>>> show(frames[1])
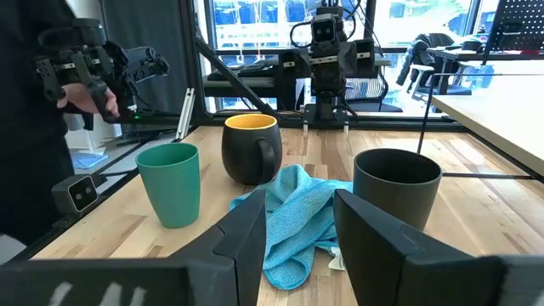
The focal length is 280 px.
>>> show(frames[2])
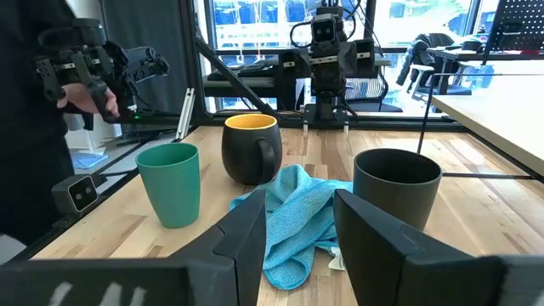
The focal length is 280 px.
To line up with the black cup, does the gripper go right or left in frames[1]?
right

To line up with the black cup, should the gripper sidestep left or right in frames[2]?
right

